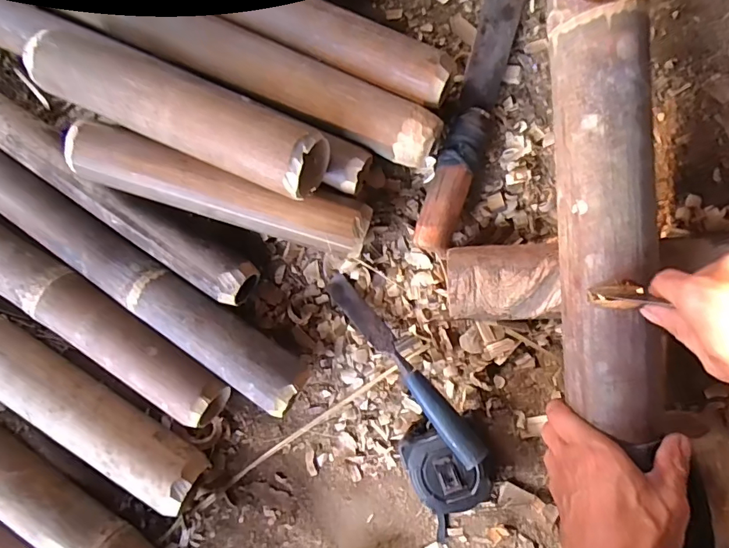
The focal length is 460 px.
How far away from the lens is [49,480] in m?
0.47

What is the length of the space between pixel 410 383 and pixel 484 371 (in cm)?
8.5

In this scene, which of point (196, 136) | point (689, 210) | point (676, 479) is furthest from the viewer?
point (689, 210)

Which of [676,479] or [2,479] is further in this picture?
[2,479]

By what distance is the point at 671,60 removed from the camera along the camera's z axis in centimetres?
42.8

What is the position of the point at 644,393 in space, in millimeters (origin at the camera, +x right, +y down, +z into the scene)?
(211, 89, 345)

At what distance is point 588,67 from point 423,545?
47.8cm

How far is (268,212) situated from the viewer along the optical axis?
16.84 inches

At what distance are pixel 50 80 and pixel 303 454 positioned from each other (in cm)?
44.2

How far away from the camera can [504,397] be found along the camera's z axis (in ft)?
1.56

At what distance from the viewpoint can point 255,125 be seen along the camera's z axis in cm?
38.1

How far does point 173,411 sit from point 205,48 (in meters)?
0.36

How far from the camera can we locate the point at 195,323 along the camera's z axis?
448mm

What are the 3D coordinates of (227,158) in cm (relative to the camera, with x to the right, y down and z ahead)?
(-11.7, -9.9, 39.2)

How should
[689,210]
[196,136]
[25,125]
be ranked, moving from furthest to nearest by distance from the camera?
[25,125], [689,210], [196,136]

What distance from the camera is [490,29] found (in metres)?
0.44

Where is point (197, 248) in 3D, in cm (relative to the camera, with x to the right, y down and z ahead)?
(-16.3, -2.5, 44.7)

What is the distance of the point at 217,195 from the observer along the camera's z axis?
0.43m

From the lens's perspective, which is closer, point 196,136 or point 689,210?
point 196,136

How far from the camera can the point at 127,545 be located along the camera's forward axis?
1.484 ft

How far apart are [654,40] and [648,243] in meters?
0.22

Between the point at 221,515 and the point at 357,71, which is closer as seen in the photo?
the point at 357,71

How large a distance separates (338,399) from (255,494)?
148 millimetres
